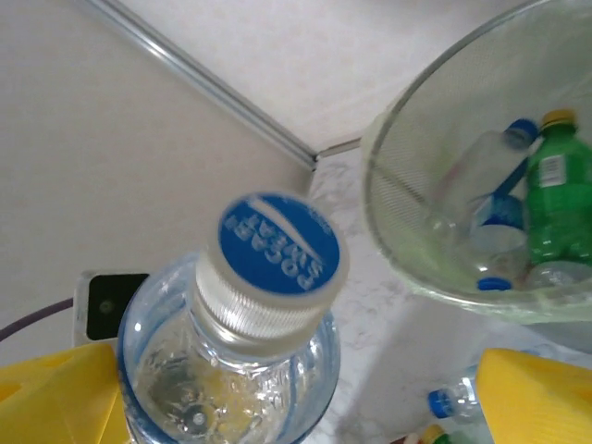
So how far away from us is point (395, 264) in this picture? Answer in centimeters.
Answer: The camera is separated from point (395, 264) by 29.0 centimeters.
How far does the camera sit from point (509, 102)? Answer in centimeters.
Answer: Point (509, 102) lies at roughly 37.5 centimeters from the camera.
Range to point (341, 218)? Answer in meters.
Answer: Point (341, 218) appears at a camera distance of 0.803 meters.
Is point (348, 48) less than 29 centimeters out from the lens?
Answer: no
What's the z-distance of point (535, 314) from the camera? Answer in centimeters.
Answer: The distance from the camera to point (535, 314) is 20.8 centimeters.
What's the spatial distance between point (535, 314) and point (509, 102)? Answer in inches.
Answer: The distance from point (535, 314) to point (509, 102) is 10.2 inches.
